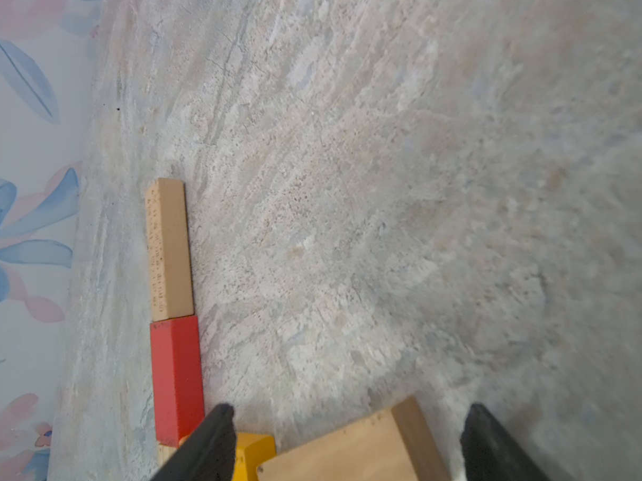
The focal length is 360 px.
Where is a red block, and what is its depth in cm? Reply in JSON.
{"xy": [179, 410], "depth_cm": 18.2}
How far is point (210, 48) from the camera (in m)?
0.202
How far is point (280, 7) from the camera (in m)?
0.161
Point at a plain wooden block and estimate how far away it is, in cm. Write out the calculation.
Location: (165, 194)
Edges: (162, 178), (173, 318)
Span in pixels = √((173 - 162)² + (318 - 178)²) = 140 px
True span ≈ 7.4 cm
Distance from the camera = focal length · true span / span in pixels = 360 · 7.4 / 140 = 19.0 cm
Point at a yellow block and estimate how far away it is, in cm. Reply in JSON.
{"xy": [256, 447], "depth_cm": 14.6}
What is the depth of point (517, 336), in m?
0.091
